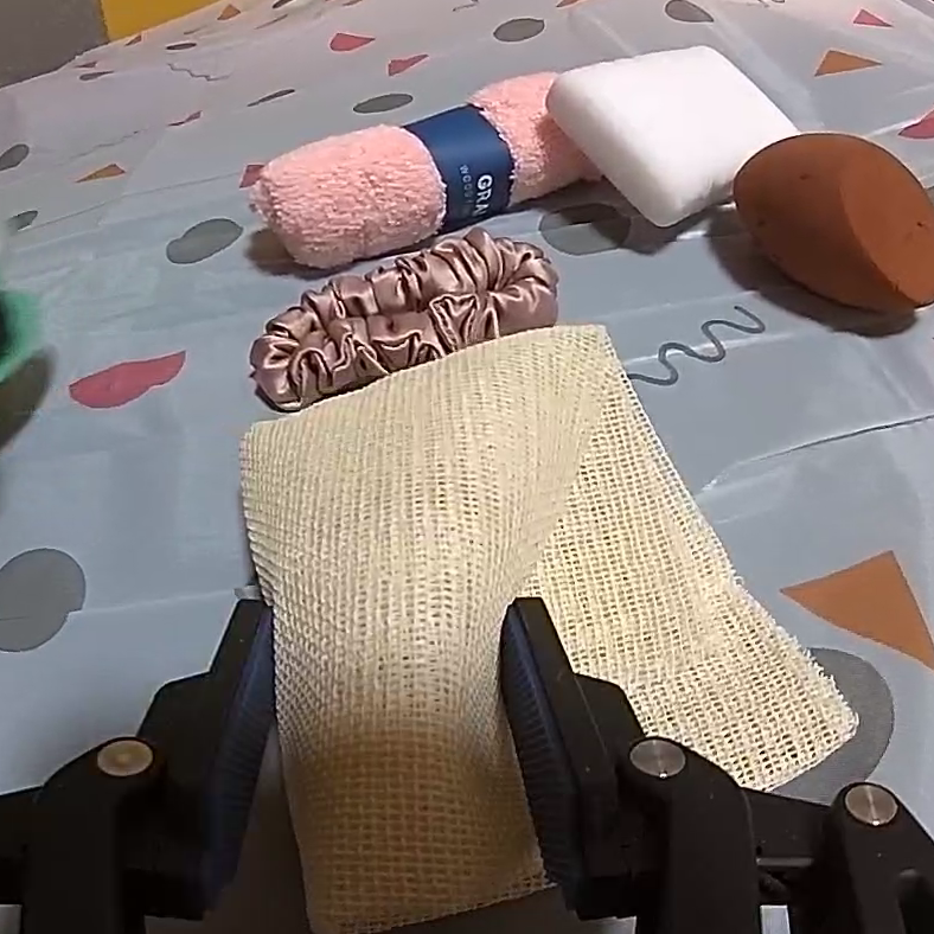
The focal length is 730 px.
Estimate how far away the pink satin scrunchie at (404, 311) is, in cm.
20.0
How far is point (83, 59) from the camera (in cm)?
78.0
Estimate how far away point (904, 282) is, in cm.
15.4
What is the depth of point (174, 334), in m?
0.23
